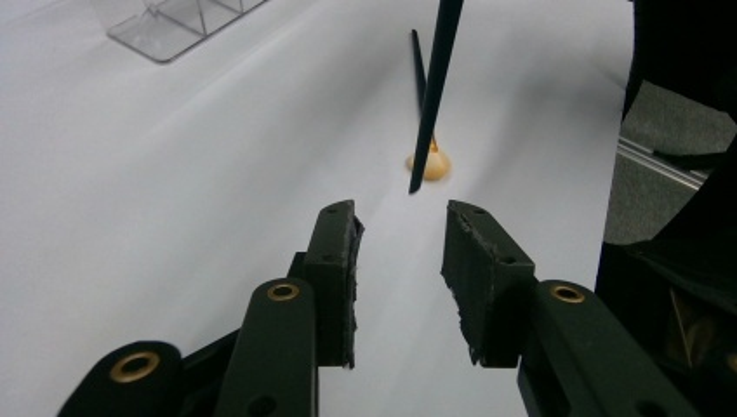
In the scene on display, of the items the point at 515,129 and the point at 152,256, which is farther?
the point at 515,129

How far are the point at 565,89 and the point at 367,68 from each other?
172mm

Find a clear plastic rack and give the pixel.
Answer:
(174, 26)

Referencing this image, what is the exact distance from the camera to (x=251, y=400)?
0.047m

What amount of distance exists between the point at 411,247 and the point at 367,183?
0.165ft

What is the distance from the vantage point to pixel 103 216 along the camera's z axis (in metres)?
0.202

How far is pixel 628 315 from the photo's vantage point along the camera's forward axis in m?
0.329

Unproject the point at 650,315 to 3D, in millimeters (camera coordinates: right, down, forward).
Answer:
(246, 93, 326)

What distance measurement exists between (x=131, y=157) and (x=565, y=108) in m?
0.321

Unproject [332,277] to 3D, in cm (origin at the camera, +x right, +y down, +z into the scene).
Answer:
(-0.7, 1.4, 7.5)

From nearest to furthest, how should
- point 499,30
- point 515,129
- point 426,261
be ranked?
point 426,261 < point 515,129 < point 499,30

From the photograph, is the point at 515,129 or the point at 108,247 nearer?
the point at 108,247

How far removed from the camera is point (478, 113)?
0.951ft

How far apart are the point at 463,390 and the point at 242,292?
0.120 m

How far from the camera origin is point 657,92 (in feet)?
4.617

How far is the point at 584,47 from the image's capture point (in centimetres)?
36.3

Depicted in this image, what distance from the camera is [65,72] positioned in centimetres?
25.2

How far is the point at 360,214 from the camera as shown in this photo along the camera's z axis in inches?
8.93
